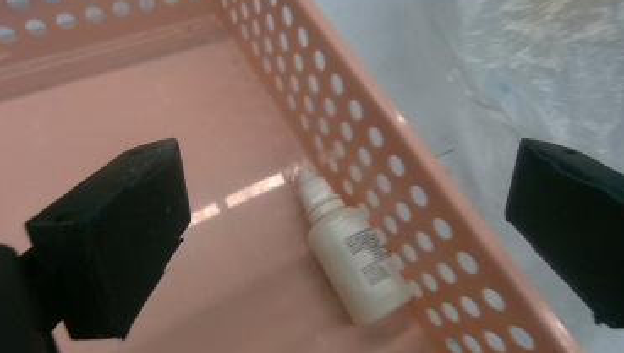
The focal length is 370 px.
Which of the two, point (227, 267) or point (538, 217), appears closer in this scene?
point (538, 217)

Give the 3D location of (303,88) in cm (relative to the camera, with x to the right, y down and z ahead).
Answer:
(-0.4, -4.5, 18.8)

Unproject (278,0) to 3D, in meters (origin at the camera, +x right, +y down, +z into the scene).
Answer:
(-0.016, -0.083, 0.175)

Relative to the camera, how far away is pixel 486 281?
4.94 inches

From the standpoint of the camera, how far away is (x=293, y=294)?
0.182m

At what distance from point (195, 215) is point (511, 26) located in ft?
0.934

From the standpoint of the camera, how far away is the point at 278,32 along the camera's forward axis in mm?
188

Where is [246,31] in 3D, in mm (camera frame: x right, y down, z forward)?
(-40, -89, 227)

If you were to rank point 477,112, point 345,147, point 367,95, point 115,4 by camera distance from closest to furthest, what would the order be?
point 367,95
point 345,147
point 115,4
point 477,112

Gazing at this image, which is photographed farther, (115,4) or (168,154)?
(115,4)

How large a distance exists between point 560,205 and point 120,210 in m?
0.088

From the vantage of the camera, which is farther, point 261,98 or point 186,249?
point 261,98

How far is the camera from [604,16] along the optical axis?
317 millimetres

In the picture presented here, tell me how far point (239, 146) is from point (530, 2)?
11.21 inches

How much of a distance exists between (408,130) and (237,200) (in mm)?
104

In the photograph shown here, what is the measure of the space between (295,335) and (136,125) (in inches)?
5.66

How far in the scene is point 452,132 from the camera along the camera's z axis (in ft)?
0.780

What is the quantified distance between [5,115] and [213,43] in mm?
121

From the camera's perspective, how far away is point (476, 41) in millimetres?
279

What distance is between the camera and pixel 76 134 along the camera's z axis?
0.674 ft

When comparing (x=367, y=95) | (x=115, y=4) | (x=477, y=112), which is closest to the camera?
(x=367, y=95)

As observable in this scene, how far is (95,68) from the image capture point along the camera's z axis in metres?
0.224

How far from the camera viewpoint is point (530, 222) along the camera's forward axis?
0.274 ft
